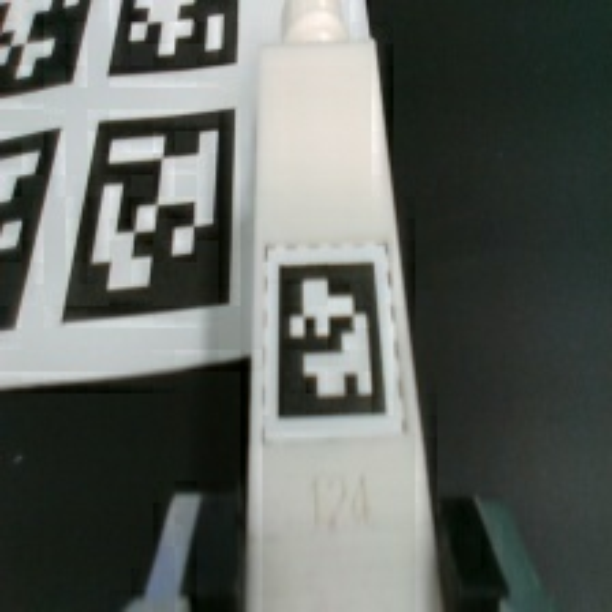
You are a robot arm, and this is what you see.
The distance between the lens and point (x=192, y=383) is 4.5 inches.
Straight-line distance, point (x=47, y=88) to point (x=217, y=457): 4.4 inches.
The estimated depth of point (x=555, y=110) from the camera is 5.7 inches.
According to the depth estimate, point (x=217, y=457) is 4.3 inches from the camera.
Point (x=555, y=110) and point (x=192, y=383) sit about 5.0 inches from each other.
